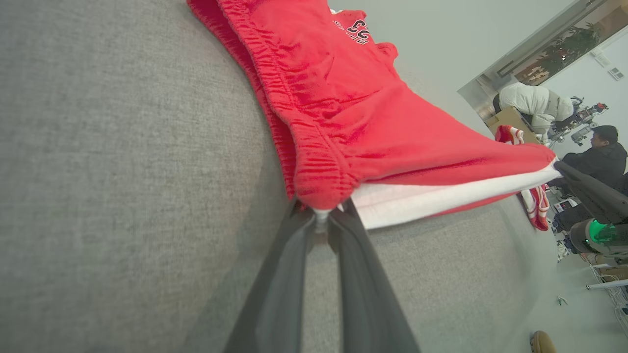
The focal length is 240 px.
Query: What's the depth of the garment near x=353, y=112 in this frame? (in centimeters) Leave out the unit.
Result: 18.2
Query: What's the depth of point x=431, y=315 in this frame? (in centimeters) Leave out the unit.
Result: 16.3
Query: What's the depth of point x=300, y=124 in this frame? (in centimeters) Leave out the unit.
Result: 14.1
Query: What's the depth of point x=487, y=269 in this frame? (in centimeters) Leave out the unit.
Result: 23.5
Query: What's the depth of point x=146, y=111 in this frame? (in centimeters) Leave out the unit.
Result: 11.1
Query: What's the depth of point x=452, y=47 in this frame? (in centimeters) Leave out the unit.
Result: 92.9
